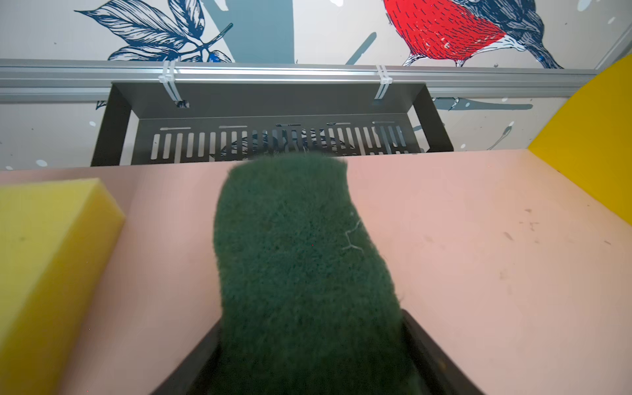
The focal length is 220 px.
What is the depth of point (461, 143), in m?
0.498
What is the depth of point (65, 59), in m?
0.277
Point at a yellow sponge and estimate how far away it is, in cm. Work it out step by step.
Location: (62, 220)
Endpoints: (62, 181), (62, 373)
Span in the image = 373 - 181 = 192 px
Physical span ≈ 8.0 cm
Distance = focal length × physical span / span in the image = 220 × 8.0 / 192 = 9.2 cm
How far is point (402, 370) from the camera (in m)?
0.078
